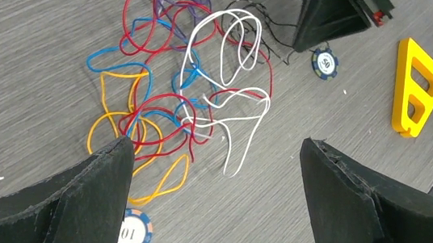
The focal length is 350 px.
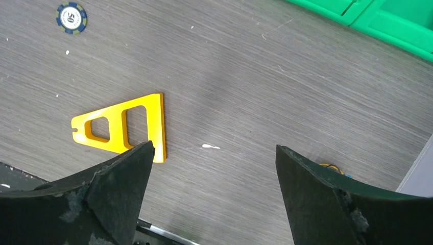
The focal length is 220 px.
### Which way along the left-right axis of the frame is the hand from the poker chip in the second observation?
right

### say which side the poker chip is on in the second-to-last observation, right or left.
left

